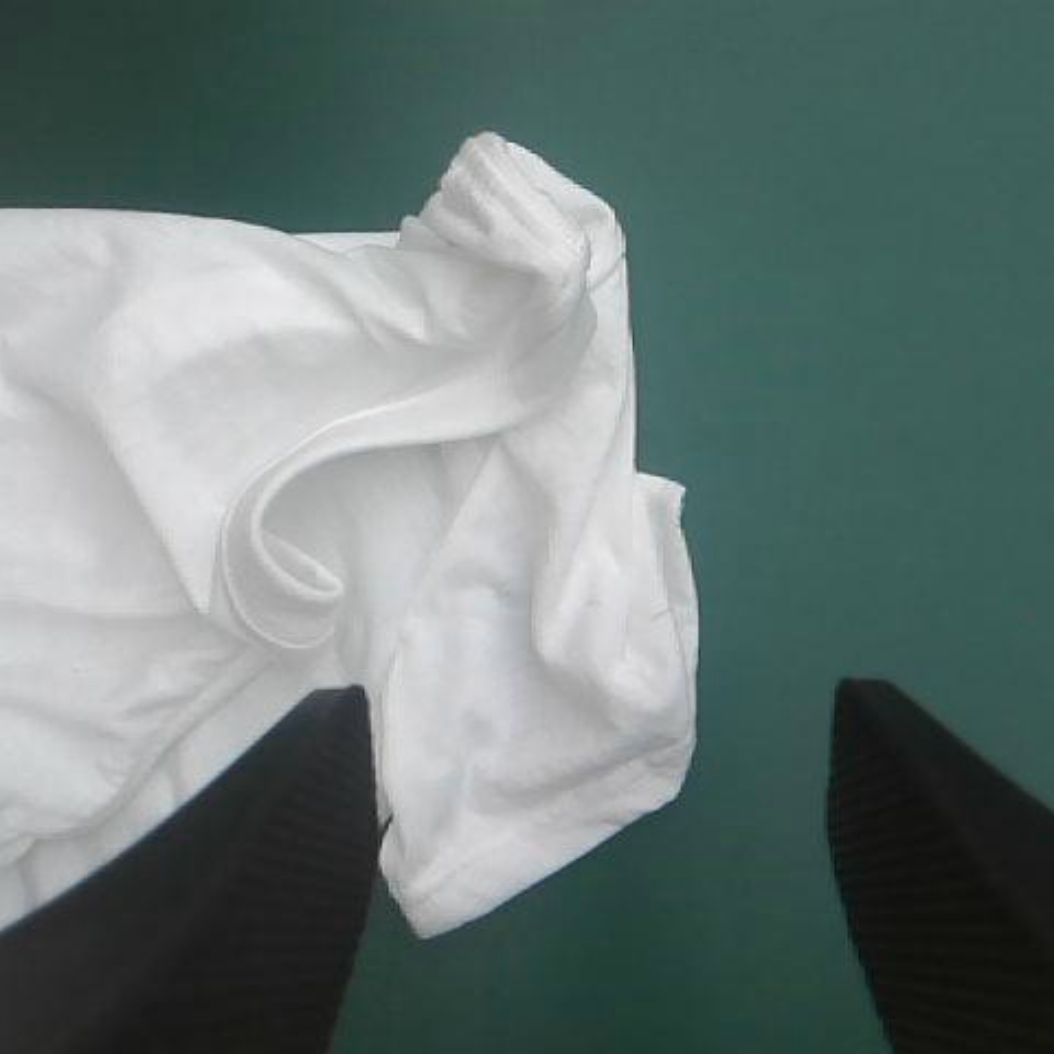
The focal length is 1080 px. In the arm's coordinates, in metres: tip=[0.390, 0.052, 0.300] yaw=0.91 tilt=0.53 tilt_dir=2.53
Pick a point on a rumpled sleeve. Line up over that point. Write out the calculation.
Rumpled sleeve: at (534, 659)
Spot straight below the gripper: (596, 699)
Gap right in the picture ≈ -0.019 m
Gap up in the picture ≈ 0.011 m
Picture right, in the arm's axes = (cos(yaw), sin(yaw)) = (cos(0.91), sin(0.91)) = (0.614, 0.790)
Picture up, in the arm's axes = (-sin(yaw), cos(yaw)) = (-0.790, 0.614)
Move = gap right * picture right + gap up * picture up = -0.019 * (0.614, 0.790) + 0.011 * (-0.790, 0.614) = (-0.020, -0.008) m
Goal = tip + move = (0.390, 0.052) + (-0.020, -0.008) = (0.370, 0.044) m
Length of the move = sqrt((-0.020)^2 + (-0.008)^2) = 0.022 m
Lined up before moving (within 0.02 m)? 0.022 >= 0.02, so no
